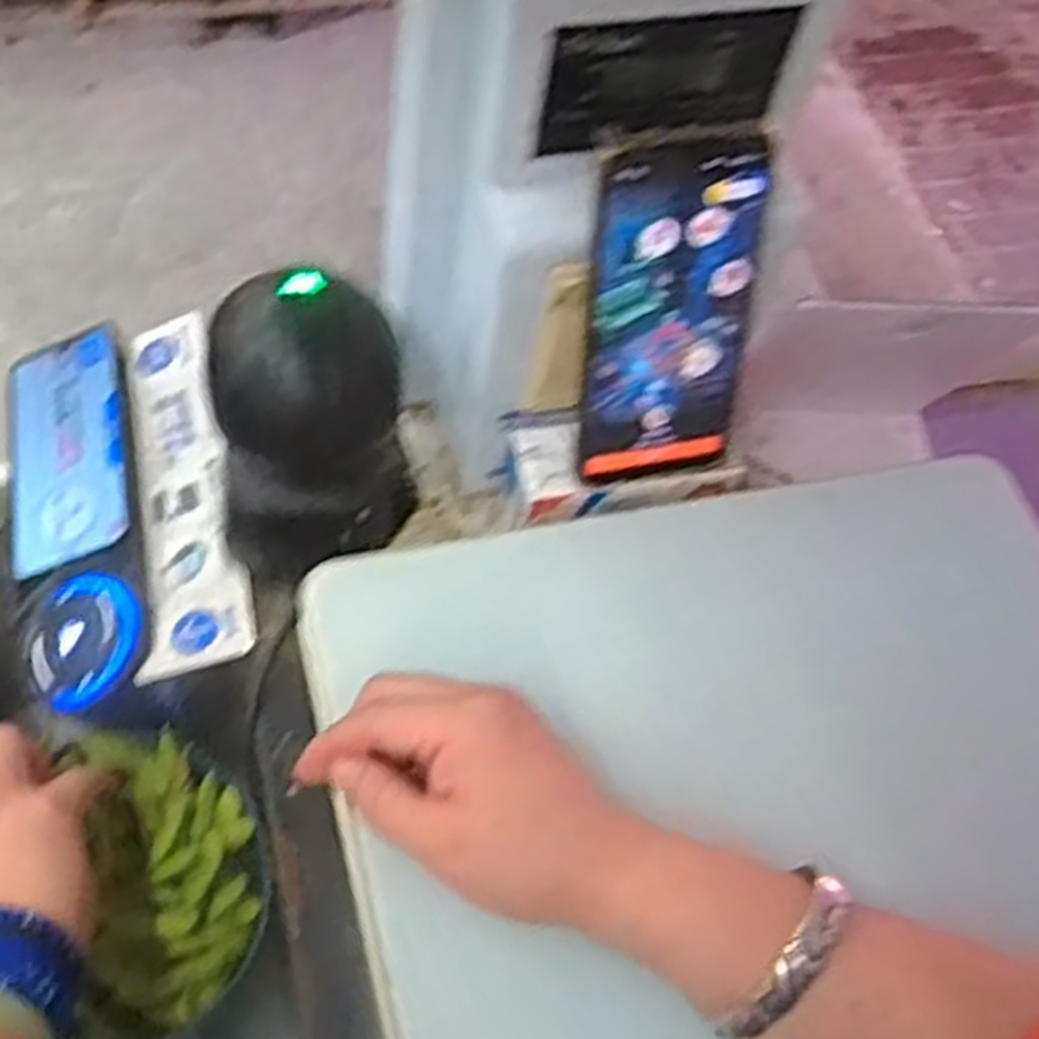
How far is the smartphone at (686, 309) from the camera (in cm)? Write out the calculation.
Edge pixels: (695, 133), (646, 477)
Actual span across the line of sight ≈ 15.0 cm
Apparent span = √((695 - 646)² + (477 - 133)²) = 347 px
Focal length ≈ 1190 px
Depth = focal length × actual span / apparent span = 1190 × 15.0 / 347 = 51.4 cm
